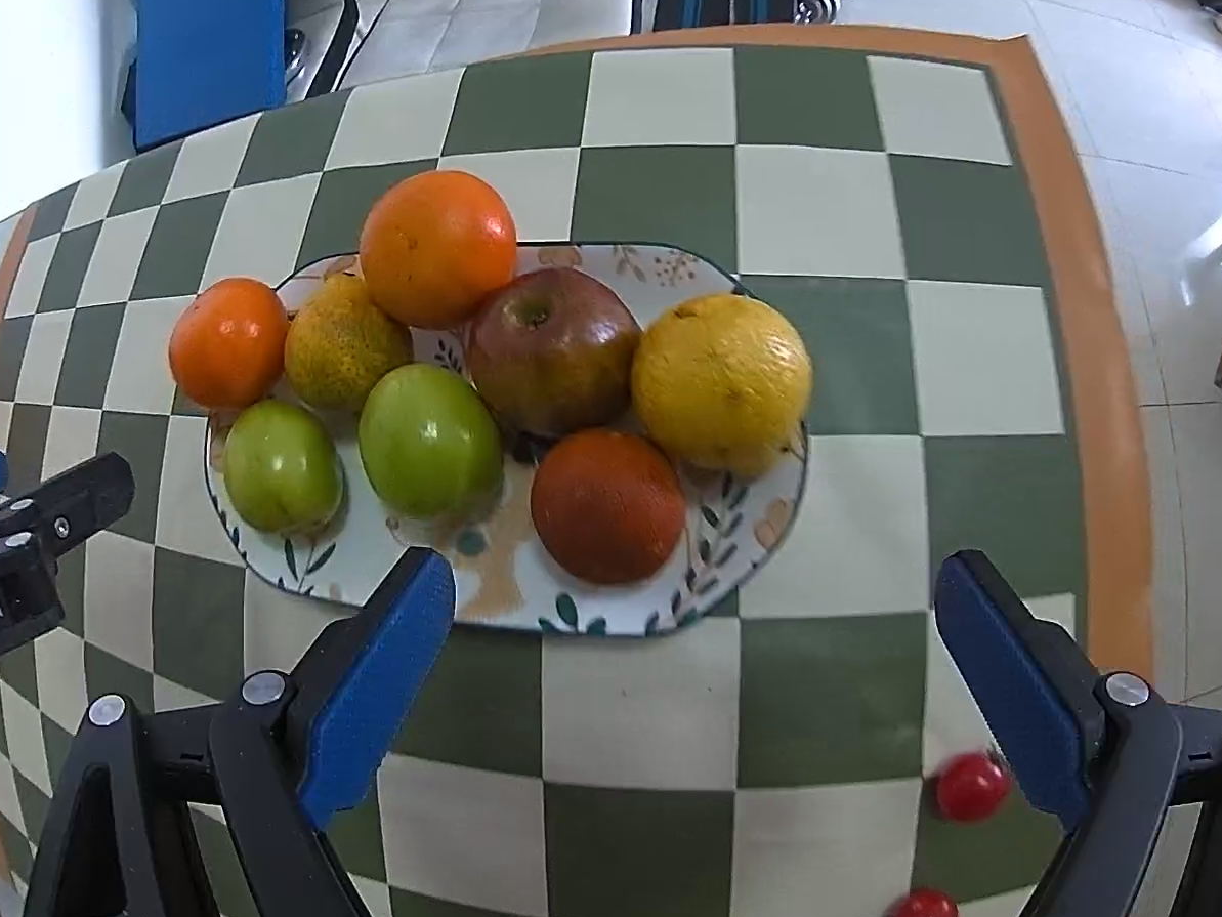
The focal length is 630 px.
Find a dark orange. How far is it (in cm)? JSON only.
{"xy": [607, 504], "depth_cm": 19.6}
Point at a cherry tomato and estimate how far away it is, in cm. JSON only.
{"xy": [972, 786], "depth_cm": 19.4}
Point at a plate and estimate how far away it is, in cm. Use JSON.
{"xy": [739, 523], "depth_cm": 23.4}
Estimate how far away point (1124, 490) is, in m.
0.245
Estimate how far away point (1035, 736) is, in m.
0.070
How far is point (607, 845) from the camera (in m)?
0.209
